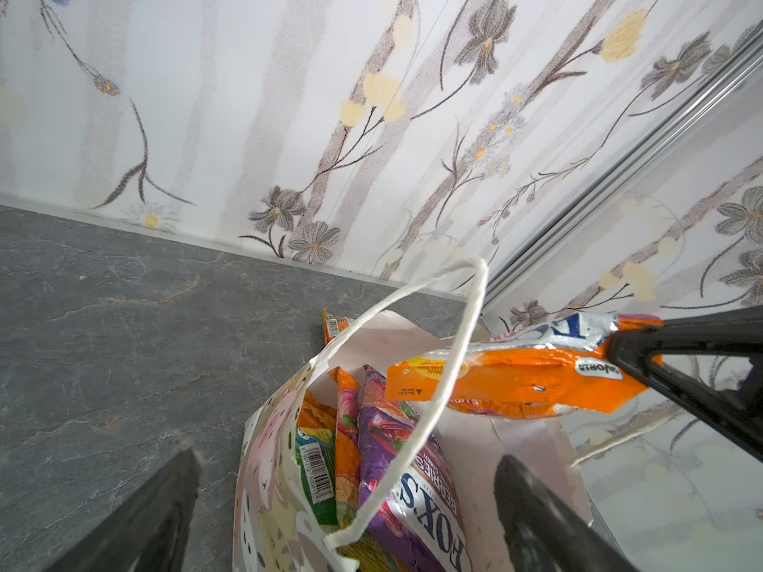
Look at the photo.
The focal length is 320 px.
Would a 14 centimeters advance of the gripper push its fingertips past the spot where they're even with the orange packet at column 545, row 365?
yes
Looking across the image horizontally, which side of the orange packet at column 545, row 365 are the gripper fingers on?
left
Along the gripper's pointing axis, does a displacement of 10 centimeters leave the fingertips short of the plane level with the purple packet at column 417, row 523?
no
